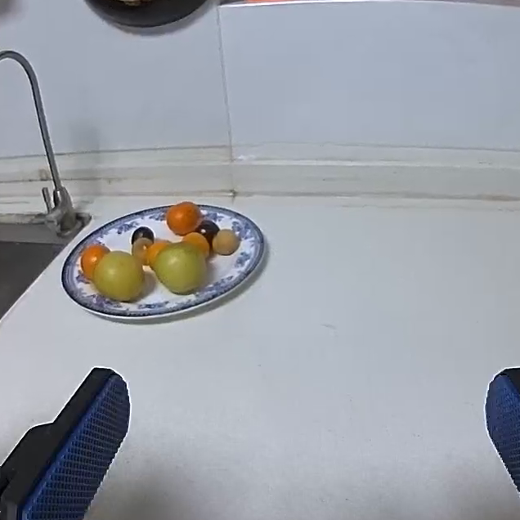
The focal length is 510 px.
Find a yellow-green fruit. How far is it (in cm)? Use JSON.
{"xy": [179, 266], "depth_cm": 44.9}
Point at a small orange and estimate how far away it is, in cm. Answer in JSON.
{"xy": [184, 218], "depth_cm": 55.3}
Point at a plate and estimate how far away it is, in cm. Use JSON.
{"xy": [229, 271], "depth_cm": 48.8}
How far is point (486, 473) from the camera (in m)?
0.282
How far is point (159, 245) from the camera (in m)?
0.490
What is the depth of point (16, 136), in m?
0.678
